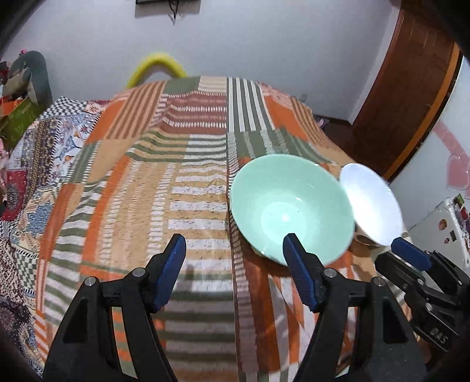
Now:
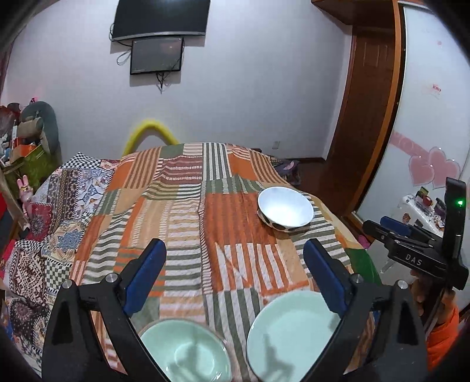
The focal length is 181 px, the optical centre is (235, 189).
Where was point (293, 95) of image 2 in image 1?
[330, 48]
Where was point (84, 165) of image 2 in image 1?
[65, 111]
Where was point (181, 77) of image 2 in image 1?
[200, 6]
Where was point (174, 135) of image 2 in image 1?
[187, 72]
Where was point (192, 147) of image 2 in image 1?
[212, 82]
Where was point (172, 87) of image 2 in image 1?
[188, 17]
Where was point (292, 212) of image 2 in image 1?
[369, 207]
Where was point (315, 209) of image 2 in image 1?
hidden
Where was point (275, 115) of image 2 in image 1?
[308, 65]
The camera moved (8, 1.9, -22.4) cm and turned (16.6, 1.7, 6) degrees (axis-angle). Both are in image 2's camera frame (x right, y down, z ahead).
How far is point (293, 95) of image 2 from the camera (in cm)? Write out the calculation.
Same point in image 1: (330, 48)
Lens distortion: too large to triangulate
Depth by eye ≈ 161.3 cm
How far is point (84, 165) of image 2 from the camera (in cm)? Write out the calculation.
Same point in image 1: (65, 111)
Lens distortion: too large to triangulate
Depth by eye ≈ 65.9 cm
